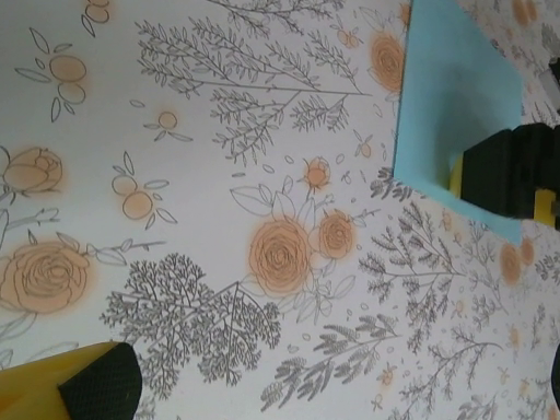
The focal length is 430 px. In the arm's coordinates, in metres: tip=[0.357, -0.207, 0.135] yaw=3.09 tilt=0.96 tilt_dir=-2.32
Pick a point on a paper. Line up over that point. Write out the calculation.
Paper: at (462, 89)
Going straight down, the gripper lands at: (152, 333)
Gap right in the picture ≈ 0.252 m
Gap up in the picture ≈ 0.197 m
Picture right, in the arm's axes = (cos(yaw), sin(yaw)) = (cos(3.09), sin(3.09)) = (-0.999, 0.052)
Picture up, in the arm's axes = (-sin(yaw), cos(yaw)) = (-0.052, -0.999)
Move = gap right × picture right + gap up × picture up = 0.252 × (-0.999, 0.052) + 0.197 × (-0.052, -0.999) = (-0.262, -0.184) m
Goal = tip + move = (0.357, -0.207) + (-0.262, -0.184) = (0.095, -0.391) m
Distance to move = √((-0.262)² + (-0.184)²) = 0.320 m
Lined up before moving (within 0.02 m)? 0.320 ≥ 0.02, so no
